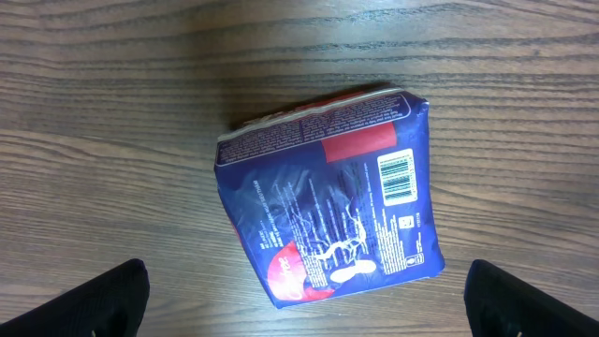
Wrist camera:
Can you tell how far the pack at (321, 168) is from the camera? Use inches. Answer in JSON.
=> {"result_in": 6.3}
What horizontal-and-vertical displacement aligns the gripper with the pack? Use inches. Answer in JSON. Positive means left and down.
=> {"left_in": -0.5, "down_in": -0.1}
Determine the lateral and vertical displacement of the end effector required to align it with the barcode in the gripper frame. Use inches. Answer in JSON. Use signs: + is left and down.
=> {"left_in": -2.0, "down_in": -0.2}
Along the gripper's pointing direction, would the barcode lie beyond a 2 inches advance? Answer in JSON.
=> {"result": true}
